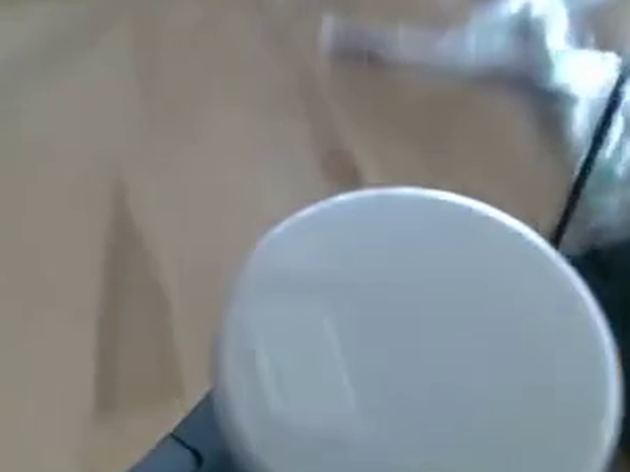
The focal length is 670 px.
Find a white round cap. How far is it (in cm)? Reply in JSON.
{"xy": [421, 379], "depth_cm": 5.4}
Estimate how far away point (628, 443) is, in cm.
20.4
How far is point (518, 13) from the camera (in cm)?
35.8
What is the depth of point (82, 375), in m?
0.238
